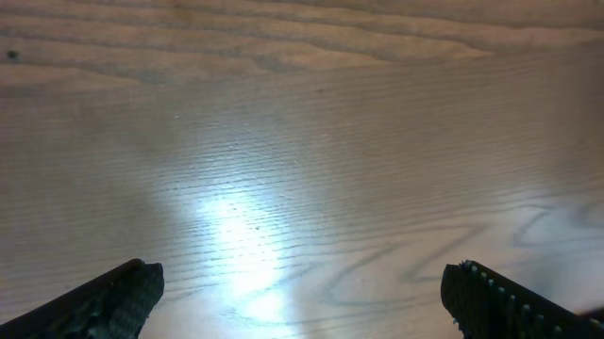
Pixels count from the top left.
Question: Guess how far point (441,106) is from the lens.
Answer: 27.2 cm

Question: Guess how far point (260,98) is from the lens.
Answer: 23.1 cm

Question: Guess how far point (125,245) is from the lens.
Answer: 24.3 cm

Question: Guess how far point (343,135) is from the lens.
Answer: 25.8 cm

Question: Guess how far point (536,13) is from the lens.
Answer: 26.5 cm

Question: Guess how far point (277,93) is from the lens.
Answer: 23.2 cm

